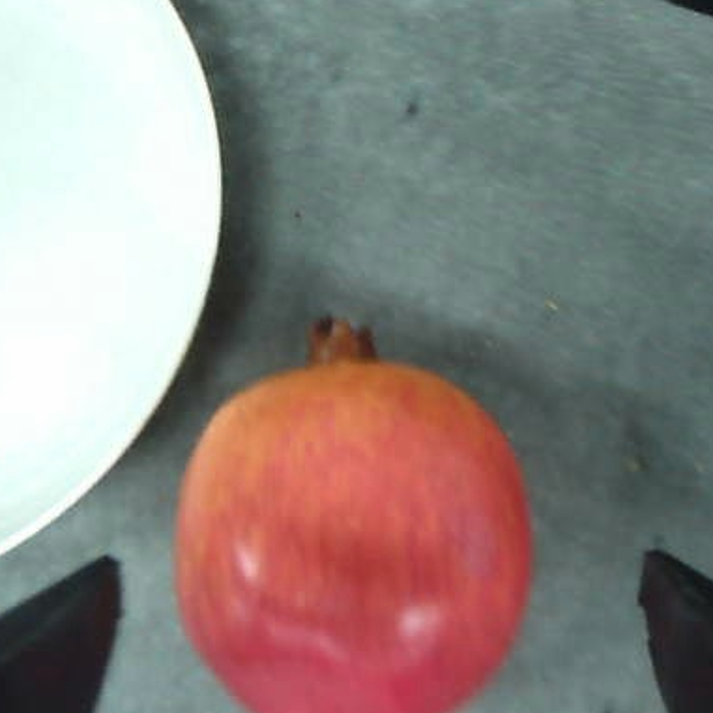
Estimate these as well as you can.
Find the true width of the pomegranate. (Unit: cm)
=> Roughly 7.3 centimeters.
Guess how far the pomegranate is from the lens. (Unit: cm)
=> Somewhere near 15.0 centimeters.
